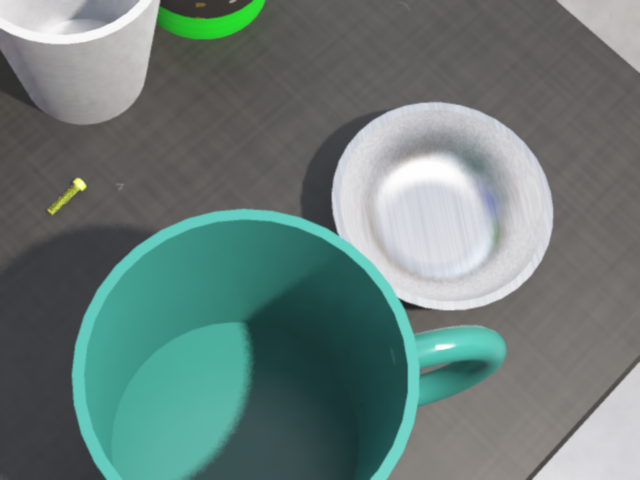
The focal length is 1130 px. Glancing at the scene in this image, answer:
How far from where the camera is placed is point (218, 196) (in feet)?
1.383

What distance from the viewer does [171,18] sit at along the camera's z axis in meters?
0.434

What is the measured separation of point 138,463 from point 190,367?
1.46 inches

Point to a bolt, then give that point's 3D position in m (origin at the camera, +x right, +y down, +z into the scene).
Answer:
[67,195], at (-0.092, -0.016, 0.412)

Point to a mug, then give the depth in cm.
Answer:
(258, 357), 39.7 cm

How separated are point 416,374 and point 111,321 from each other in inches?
3.41

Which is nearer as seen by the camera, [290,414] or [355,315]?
[355,315]

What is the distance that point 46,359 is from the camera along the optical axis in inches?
15.49

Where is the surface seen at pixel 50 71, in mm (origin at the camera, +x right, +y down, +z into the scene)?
(-89, -56, 375)

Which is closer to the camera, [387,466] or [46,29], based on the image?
[387,466]

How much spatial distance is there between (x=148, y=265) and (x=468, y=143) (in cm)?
15.7

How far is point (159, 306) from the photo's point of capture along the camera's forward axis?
352 mm

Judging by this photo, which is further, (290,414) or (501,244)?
(501,244)

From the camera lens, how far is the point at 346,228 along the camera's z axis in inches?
15.64

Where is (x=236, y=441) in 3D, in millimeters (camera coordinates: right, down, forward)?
(-28, 69, 386)

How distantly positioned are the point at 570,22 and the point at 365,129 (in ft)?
0.371

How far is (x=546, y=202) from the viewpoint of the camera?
40.7 cm

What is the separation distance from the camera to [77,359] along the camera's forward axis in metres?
0.291

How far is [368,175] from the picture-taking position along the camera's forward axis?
1.373 feet
